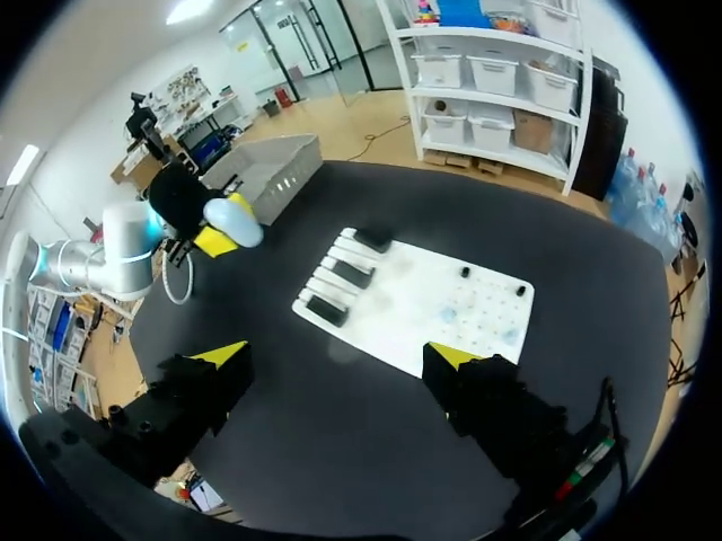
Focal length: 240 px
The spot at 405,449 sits 19.5 cm from the camera.
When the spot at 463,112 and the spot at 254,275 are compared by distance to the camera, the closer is the spot at 254,275.
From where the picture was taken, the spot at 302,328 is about 31.5 cm away.
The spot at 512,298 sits 24.0 cm from the camera.
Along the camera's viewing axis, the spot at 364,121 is 228.8 cm out.
